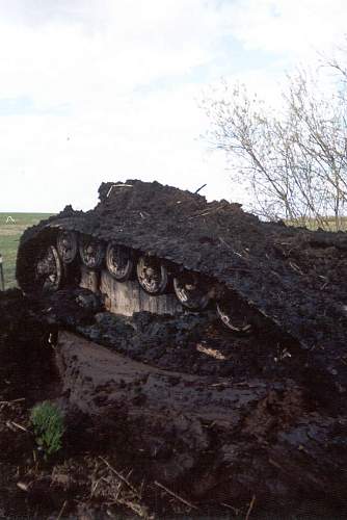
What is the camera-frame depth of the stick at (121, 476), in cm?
382.8
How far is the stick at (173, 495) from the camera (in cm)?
365.0
